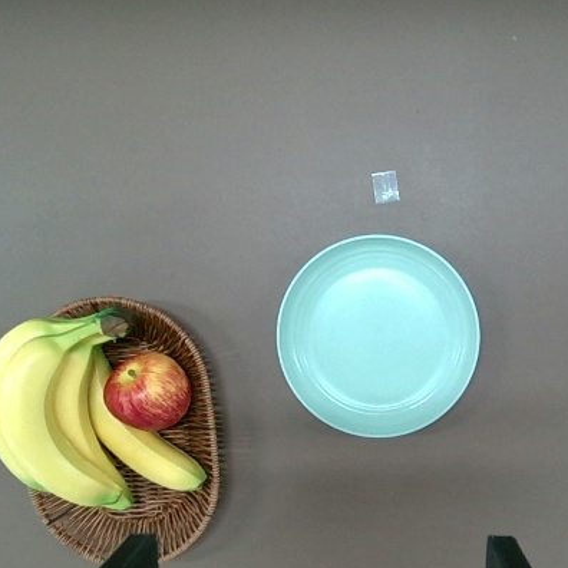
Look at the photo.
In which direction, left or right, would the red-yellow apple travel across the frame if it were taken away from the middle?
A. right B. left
B
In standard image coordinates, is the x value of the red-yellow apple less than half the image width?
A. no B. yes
B
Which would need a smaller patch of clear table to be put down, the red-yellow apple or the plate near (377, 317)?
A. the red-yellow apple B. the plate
A
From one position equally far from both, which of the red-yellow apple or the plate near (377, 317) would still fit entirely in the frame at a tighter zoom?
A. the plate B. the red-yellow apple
B
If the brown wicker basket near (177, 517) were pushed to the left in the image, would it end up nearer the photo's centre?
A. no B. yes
A
